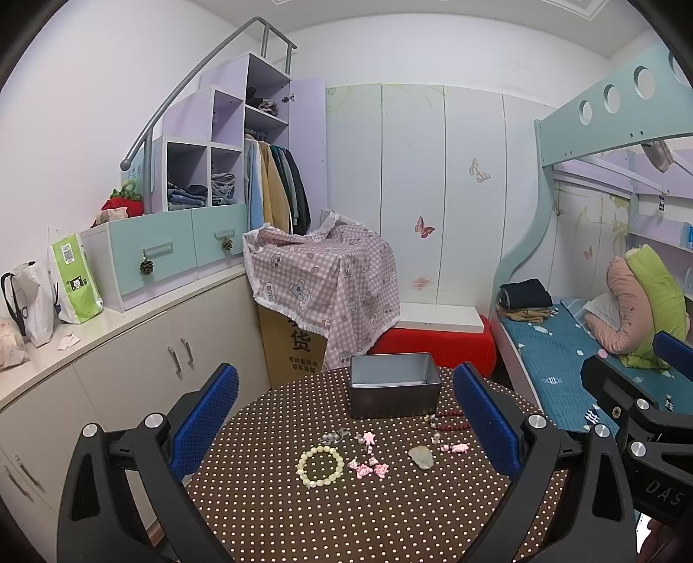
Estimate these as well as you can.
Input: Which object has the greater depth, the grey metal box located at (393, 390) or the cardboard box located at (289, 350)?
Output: cardboard box
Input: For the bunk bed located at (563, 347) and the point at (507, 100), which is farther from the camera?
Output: point at (507, 100)
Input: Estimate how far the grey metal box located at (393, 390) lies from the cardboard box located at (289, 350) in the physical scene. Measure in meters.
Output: 0.958
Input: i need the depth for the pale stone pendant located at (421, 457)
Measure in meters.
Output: 0.310
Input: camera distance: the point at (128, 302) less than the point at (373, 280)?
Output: Yes.
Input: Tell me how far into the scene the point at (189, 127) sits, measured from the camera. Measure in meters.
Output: 0.930
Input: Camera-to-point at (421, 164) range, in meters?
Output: 1.496
